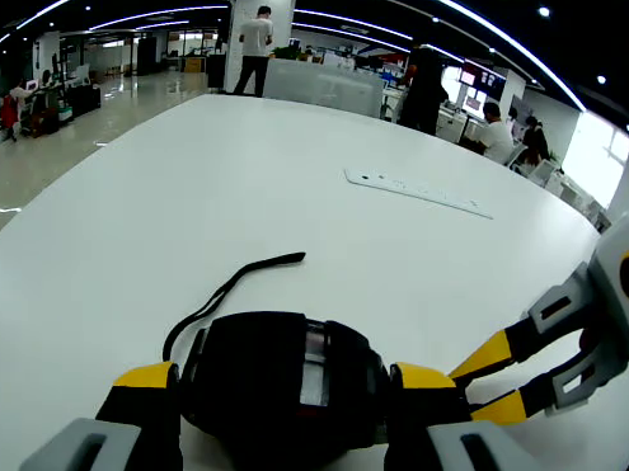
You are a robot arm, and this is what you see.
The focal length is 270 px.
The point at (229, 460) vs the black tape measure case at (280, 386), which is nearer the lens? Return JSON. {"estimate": "black tape measure case at (280, 386)"}
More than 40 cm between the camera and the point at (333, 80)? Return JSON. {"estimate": true}
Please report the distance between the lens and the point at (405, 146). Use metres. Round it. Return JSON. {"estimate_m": 0.67}
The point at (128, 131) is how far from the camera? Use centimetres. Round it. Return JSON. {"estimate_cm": 46}
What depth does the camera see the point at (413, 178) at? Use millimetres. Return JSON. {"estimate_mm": 486}
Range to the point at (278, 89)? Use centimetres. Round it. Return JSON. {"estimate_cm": 93}
